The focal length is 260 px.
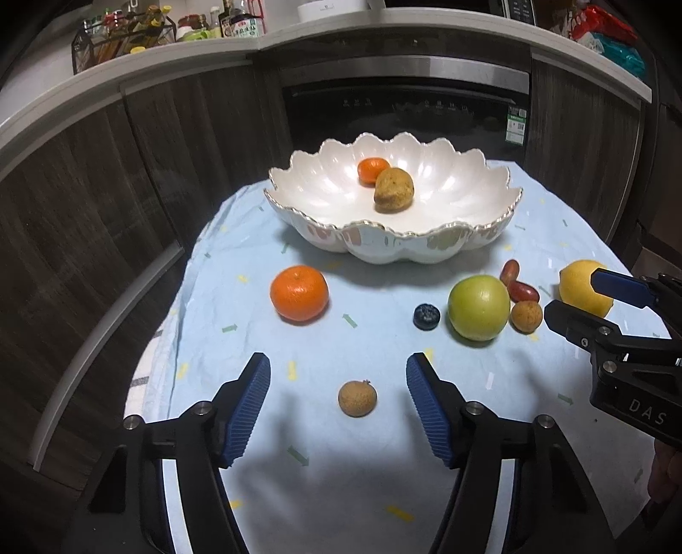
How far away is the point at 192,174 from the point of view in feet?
1.416

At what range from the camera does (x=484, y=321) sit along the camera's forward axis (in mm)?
153

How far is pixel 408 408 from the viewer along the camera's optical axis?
0.149 m

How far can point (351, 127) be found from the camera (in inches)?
21.45

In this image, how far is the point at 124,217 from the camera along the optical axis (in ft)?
1.055

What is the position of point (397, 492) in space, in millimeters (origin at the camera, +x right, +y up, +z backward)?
(34, -113, -112)

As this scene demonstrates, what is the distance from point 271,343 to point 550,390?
217 mm

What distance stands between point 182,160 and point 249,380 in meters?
0.496

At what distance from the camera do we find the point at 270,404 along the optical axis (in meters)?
0.160

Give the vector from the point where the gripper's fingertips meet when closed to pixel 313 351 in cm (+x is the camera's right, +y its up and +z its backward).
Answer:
(-1.8, -1.0, -5.8)

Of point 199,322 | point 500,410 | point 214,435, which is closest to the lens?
point 214,435

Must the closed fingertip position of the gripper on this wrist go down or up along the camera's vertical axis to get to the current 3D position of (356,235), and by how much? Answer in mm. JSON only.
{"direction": "up", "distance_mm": 74}

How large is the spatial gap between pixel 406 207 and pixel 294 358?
0.737ft

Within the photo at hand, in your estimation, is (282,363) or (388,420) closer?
(388,420)

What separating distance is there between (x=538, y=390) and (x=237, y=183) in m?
0.655

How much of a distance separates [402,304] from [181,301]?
0.680 ft

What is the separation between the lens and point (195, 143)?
0.407m

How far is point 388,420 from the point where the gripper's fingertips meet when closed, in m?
0.057

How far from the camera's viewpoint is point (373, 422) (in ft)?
0.480

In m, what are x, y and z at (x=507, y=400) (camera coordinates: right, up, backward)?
(0.114, -0.074, -0.138)

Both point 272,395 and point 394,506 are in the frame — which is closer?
point 394,506

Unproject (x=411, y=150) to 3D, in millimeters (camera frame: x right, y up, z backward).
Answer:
(113, 214, -350)

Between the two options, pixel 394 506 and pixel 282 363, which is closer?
pixel 394 506

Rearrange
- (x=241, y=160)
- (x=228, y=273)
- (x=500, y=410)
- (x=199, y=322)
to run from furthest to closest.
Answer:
(x=241, y=160) > (x=228, y=273) > (x=199, y=322) > (x=500, y=410)

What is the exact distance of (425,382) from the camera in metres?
0.091

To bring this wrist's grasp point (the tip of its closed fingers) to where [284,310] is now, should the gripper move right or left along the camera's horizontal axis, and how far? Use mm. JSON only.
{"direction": "left", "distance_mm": 39}

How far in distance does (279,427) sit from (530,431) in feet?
0.460
